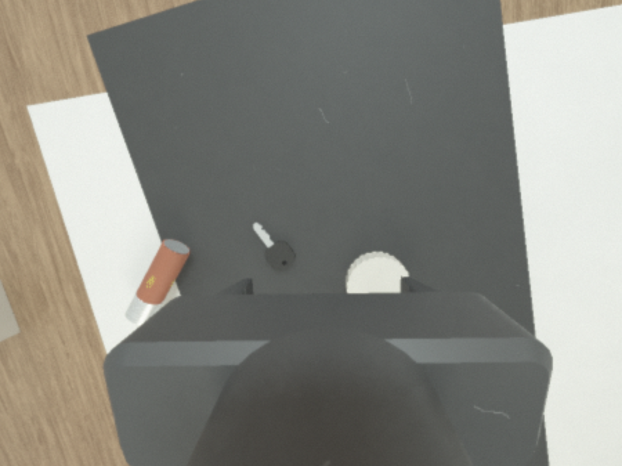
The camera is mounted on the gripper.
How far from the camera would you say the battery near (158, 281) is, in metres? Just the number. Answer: 0.226
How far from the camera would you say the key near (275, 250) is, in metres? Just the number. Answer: 0.232
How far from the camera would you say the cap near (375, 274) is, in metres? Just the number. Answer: 0.214
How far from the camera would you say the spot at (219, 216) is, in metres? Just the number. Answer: 0.235
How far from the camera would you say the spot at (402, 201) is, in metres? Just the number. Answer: 0.220
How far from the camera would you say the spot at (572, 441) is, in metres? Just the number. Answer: 0.243
